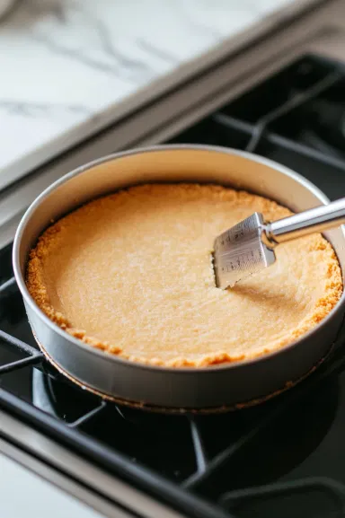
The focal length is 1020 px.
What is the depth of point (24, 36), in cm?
92.7
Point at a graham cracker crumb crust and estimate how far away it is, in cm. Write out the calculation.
Position in the image: (172, 281)
Opposite edges: (29, 265), (341, 292)
Size in pixels = sqrt((341 - 29)^2 + (292 - 265)^2) = 313 px
True size: about 22.0 cm
Distance from the camera = focal length * true size / size in pixels = 1020 * 22.0 / 313 = 71.7 cm
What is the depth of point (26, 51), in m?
0.90
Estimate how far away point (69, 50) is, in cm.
91.2
